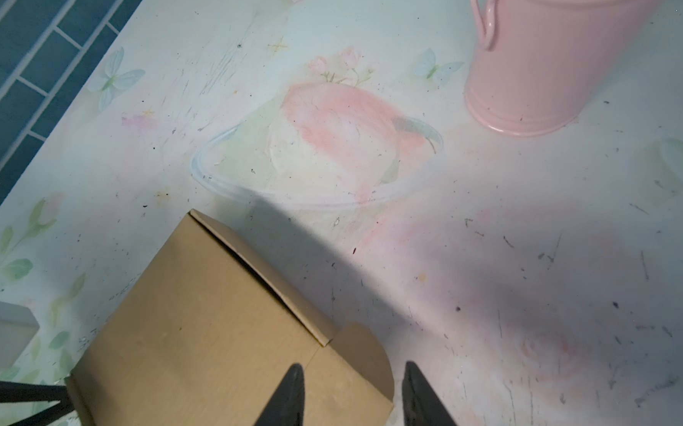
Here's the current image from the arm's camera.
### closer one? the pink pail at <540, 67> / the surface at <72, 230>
pink pail at <540, 67>

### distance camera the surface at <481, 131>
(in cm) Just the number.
22.6

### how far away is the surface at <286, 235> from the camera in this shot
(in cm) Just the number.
24.6

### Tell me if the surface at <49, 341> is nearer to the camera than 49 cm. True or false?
true

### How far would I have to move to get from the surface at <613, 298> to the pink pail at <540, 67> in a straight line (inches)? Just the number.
5.8

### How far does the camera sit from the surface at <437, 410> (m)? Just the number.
0.067

